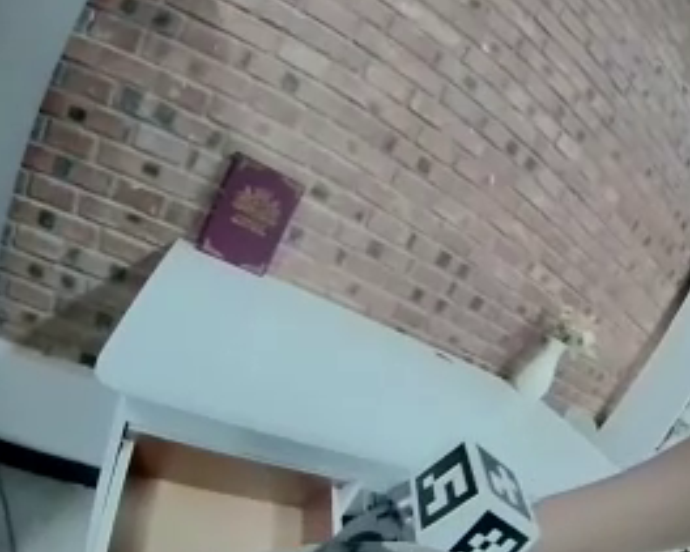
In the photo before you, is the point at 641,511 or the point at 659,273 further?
the point at 659,273

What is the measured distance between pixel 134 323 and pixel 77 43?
2.167 feet

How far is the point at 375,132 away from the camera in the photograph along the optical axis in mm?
904

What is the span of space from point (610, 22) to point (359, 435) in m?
1.338

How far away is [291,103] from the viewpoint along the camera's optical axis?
836 millimetres

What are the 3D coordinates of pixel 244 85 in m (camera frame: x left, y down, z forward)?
(0.206, -0.403, 0.799)

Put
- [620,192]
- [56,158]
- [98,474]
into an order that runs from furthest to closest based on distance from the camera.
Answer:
1. [620,192]
2. [98,474]
3. [56,158]

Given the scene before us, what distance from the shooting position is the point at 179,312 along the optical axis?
19.40 inches

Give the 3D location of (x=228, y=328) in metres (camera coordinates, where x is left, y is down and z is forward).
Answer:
(0.162, 0.070, 0.533)

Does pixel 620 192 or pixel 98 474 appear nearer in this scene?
pixel 98 474

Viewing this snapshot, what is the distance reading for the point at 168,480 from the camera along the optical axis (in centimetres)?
46.7

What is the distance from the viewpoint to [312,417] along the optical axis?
1.381 ft

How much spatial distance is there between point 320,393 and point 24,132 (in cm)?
71.2

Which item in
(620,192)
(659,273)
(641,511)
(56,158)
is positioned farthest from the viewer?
(659,273)

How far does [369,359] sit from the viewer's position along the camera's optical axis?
2.364 feet

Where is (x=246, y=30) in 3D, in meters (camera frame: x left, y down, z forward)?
(0.197, -0.514, 0.768)

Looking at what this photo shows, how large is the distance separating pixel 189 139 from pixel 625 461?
1825 millimetres

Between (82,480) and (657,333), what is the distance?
215.3 cm

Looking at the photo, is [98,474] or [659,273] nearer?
[98,474]

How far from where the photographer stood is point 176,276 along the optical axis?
2.015 feet

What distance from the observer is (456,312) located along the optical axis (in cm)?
111.0

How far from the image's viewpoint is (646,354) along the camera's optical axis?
4.630 ft

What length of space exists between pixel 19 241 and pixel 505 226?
1.202 m
